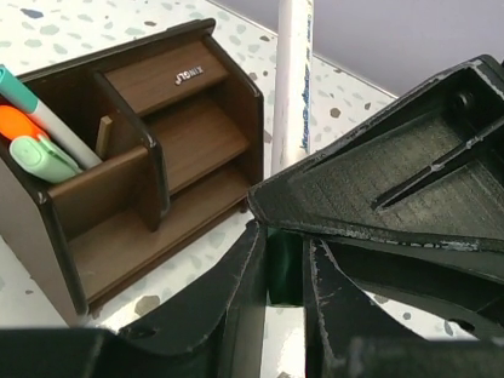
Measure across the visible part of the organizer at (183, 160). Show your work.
Real span ≈ 16.5 cm
Opposite edges: (56, 65), (184, 245)
Span in pixels = √((184 − 56)² + (245 − 65)²) = 221 px
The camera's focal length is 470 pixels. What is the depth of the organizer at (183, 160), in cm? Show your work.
Depth = focal length × real span ÷ span in pixels = 470 × 16.5 ÷ 221 = 35.1 cm
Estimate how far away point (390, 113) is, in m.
0.14
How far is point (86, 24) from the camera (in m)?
0.53
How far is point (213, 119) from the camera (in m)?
0.41
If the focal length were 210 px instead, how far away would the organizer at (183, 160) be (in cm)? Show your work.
Depth = focal length × real span ÷ span in pixels = 210 × 16.5 ÷ 221 = 15.7 cm
